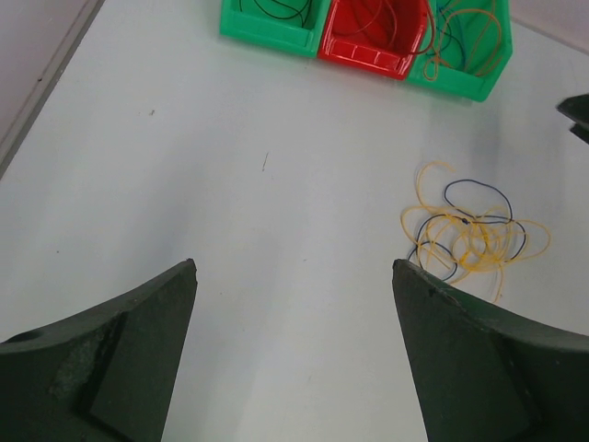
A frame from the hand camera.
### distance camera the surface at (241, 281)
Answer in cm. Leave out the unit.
38.2

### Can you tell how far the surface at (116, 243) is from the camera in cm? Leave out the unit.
36.2

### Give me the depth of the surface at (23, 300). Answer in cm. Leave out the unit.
33.2

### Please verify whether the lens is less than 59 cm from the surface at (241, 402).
yes

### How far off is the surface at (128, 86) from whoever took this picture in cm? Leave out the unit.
40.6

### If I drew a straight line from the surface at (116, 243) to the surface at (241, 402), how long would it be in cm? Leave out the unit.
20.3

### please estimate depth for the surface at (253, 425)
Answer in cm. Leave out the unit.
35.0

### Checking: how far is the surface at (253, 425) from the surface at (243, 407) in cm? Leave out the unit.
2.0

